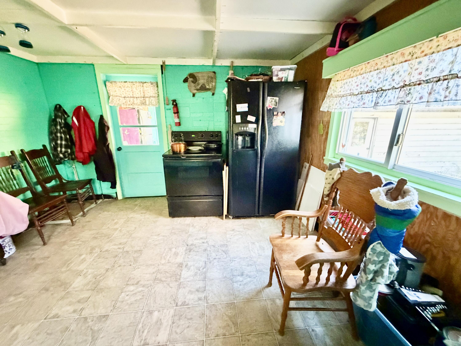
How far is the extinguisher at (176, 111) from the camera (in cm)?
287.1
